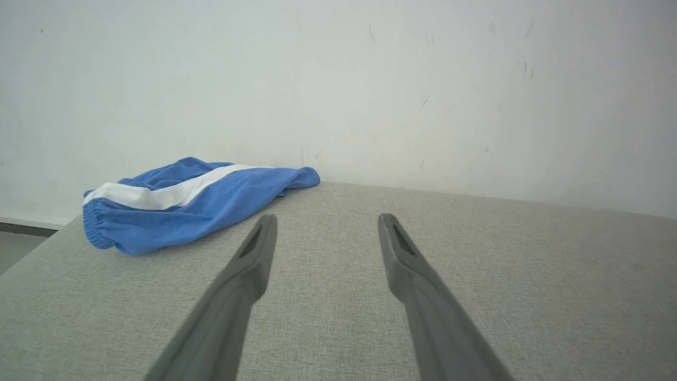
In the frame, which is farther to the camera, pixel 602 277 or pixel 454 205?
pixel 454 205

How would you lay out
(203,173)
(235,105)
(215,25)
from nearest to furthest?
(203,173), (215,25), (235,105)

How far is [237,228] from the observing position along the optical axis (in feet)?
1.03

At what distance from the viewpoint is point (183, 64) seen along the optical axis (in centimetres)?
50.3

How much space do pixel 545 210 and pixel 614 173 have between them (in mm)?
307

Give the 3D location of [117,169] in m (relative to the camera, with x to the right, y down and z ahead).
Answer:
(-0.552, -0.042, 0.650)

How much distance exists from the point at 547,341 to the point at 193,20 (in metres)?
0.66

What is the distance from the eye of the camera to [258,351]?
7.71 inches

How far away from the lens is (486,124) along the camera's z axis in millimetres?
511

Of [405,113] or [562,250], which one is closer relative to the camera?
[562,250]

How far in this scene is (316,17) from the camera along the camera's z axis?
443 mm

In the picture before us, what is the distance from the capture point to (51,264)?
0.27 metres

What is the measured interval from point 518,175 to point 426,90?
0.29 meters

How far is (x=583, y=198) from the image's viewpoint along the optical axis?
579mm

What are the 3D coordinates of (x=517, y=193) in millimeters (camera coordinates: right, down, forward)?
(419, 19, 586)

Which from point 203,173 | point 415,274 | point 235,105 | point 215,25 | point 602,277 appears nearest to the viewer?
point 415,274

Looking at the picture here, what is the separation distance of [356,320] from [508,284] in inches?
6.46

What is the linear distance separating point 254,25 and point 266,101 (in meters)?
0.14

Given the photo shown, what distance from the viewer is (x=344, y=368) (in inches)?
7.42

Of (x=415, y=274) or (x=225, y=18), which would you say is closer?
(x=415, y=274)

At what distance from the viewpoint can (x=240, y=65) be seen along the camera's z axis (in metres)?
0.49

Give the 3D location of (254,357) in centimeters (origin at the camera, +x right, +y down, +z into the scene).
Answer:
(-6.0, 12.9, 19.3)

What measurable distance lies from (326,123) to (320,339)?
42.0 cm
